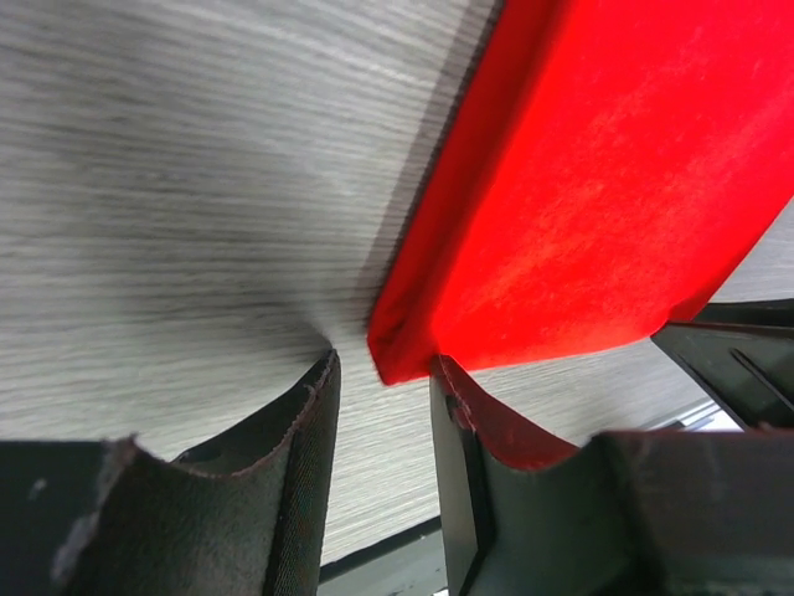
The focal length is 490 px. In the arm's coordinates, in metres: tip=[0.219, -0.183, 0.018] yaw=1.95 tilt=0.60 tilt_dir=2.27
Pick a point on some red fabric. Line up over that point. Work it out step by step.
Red fabric: pixel (613, 168)
Spot straight below the gripper: (381, 353)
Error right in the picture ≈ 0.083 m
Error up in the picture ≈ 0.043 m
Picture right, in the arm's axes = (cos(yaw), sin(yaw)) = (cos(1.95), sin(1.95)) = (-0.370, 0.929)
Picture up, in the arm's axes = (-sin(yaw), cos(yaw)) = (-0.929, -0.370)
Move = error right * picture right + error up * picture up = 0.083 * (-0.370, 0.929) + 0.043 * (-0.929, -0.370) = (-0.071, 0.061) m
New position = tip + move = (0.219, -0.183) + (-0.071, 0.061) = (0.148, -0.122) m
Distance to move = sqrt((-0.071)^2 + 0.061^2) = 0.094 m
Lined up before moving (within 0.02 m)? 0.094 >= 0.02, so no
